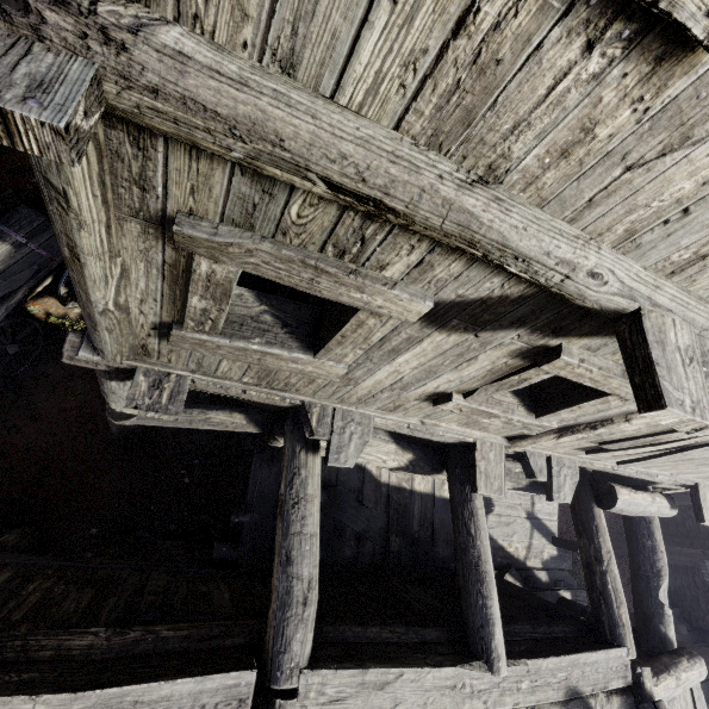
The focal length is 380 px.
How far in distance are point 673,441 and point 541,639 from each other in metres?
2.85

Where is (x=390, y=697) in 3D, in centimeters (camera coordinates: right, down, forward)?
(31, 303, 334)

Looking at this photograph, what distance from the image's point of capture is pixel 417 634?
408cm

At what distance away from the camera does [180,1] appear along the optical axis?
3.41ft

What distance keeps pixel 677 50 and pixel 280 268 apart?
158cm

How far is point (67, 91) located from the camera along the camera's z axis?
0.97 metres

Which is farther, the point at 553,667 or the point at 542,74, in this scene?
the point at 553,667

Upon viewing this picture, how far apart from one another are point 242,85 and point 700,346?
253cm

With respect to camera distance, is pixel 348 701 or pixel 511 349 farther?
pixel 348 701

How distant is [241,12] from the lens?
3.46 feet

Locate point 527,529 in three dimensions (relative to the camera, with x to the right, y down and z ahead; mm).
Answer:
(3871, 3938, 8589)

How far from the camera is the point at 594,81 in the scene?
116cm

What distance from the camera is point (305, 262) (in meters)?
1.87

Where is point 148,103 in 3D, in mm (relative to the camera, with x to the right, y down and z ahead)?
(-611, -743, 1125)

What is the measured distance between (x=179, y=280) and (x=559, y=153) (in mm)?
1944

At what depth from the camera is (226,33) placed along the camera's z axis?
1.10 meters

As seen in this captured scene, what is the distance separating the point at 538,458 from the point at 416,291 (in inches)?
157

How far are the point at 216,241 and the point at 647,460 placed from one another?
5428 millimetres

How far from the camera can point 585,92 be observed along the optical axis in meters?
1.19

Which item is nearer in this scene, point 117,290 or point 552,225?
point 552,225

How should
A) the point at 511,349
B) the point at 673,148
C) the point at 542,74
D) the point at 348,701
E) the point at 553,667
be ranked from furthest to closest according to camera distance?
1. the point at 553,667
2. the point at 348,701
3. the point at 511,349
4. the point at 673,148
5. the point at 542,74

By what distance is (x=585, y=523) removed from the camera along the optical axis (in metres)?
5.47

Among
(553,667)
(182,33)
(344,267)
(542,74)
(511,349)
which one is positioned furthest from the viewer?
(553,667)
